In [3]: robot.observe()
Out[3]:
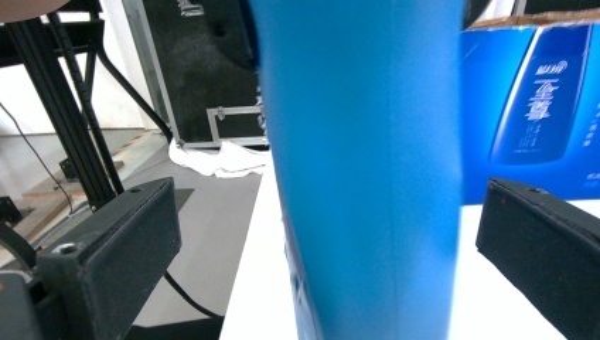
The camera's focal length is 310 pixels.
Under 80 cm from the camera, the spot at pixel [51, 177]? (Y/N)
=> N
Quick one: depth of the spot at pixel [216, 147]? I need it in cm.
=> 210.4 cm
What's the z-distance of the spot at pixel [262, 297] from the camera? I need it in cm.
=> 22.9 cm
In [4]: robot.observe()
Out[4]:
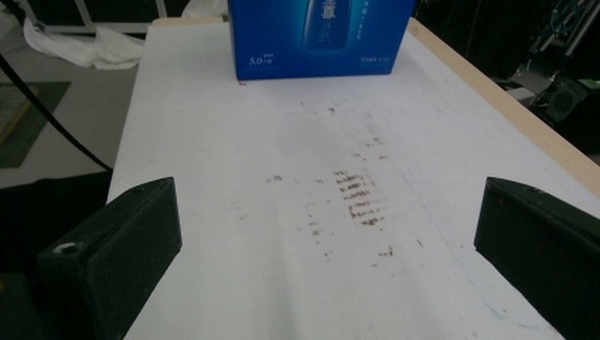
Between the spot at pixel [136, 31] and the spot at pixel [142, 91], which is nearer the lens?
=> the spot at pixel [142, 91]
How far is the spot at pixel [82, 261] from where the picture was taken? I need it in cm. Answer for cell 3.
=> 5.5 cm
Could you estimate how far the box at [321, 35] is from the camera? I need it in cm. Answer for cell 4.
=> 42.2 cm
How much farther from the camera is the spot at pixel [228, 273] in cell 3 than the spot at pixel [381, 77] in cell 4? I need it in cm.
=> 63.1 cm
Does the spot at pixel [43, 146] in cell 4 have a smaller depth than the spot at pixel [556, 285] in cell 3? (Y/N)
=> N
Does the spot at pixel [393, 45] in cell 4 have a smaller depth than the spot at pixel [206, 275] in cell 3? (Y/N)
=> Y
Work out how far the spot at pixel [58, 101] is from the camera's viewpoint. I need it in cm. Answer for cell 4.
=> 142.3 cm
